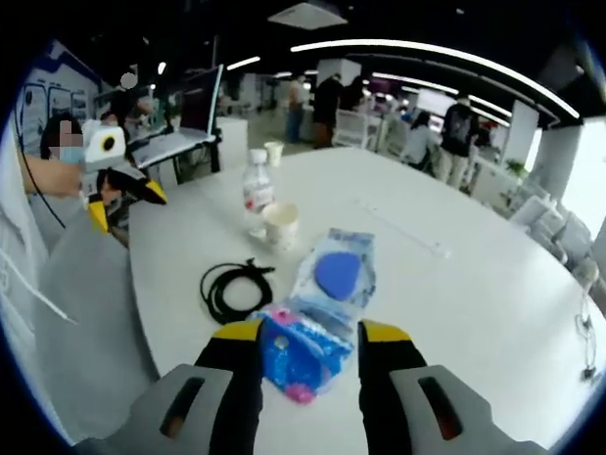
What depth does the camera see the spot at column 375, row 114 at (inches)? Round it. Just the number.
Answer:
120
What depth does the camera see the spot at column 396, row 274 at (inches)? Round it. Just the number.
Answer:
14
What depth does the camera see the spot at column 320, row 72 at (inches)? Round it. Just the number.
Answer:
167
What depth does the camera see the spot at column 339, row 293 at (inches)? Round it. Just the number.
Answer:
12
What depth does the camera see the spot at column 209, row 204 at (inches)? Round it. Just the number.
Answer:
21
